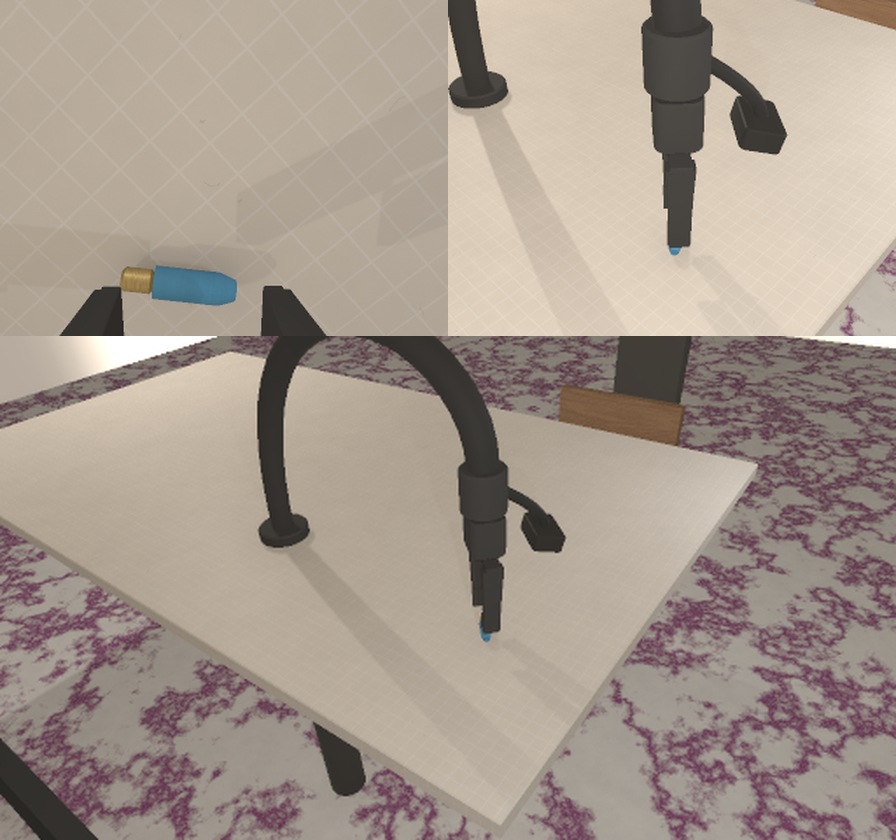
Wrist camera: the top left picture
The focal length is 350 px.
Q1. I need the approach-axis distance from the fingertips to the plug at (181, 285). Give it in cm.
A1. 1.9 centimeters

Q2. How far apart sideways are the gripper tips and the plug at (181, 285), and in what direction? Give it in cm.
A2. left by 0.5 centimeters

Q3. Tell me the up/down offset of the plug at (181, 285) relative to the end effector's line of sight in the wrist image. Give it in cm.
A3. up by 0.2 centimeters

